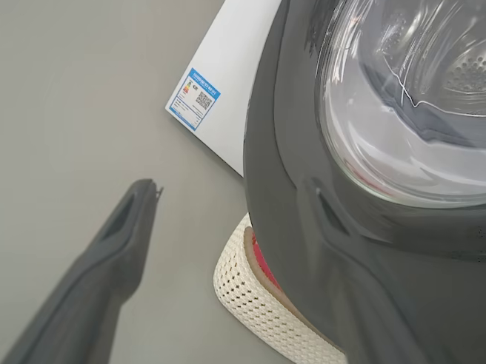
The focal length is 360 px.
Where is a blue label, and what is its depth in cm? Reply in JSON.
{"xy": [195, 98], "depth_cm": 61.3}
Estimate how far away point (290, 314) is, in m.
0.461
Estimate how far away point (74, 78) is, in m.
0.632
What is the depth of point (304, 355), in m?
0.494
